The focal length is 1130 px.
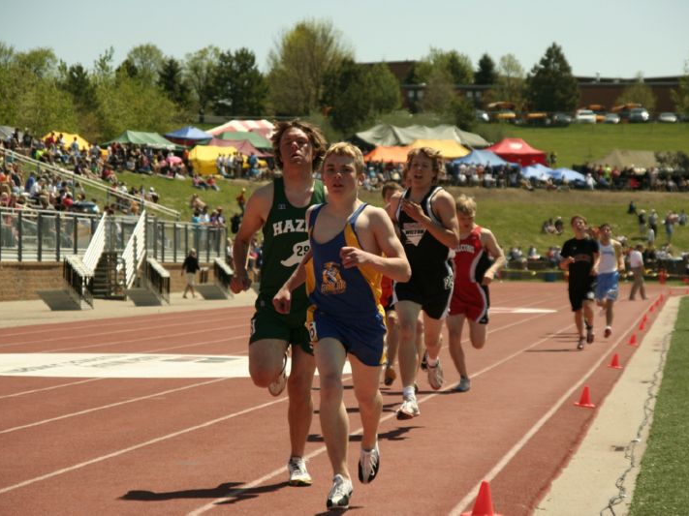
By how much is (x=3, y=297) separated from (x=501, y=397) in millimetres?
20031

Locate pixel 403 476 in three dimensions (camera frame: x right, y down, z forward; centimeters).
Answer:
(38, 142, 733)

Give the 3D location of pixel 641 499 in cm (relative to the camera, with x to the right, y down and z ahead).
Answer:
(173, 141, 663)

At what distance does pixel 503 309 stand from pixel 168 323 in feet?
37.5

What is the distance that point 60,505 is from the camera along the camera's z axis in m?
6.35

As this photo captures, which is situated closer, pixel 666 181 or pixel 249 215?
pixel 249 215

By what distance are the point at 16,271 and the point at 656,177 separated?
5511 centimetres

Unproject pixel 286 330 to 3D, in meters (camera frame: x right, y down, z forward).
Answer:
(-0.35, 0.44, 6.84)

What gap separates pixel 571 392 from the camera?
41.3 ft

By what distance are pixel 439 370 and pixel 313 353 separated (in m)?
3.63

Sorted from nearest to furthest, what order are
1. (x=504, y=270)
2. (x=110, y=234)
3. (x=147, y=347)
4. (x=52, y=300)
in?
(x=147, y=347) < (x=52, y=300) < (x=110, y=234) < (x=504, y=270)

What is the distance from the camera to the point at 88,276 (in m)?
28.5

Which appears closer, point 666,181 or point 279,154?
point 279,154

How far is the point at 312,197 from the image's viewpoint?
702 centimetres

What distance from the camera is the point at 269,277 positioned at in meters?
6.99

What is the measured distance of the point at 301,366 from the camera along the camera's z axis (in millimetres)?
6877

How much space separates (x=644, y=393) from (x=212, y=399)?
4783 mm

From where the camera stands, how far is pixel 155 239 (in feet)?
121

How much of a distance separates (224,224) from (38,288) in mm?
17130

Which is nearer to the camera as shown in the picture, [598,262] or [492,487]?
[492,487]

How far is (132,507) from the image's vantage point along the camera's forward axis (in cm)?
627

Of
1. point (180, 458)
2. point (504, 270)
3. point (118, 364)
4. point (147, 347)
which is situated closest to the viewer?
point (180, 458)

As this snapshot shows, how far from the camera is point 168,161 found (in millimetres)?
59873
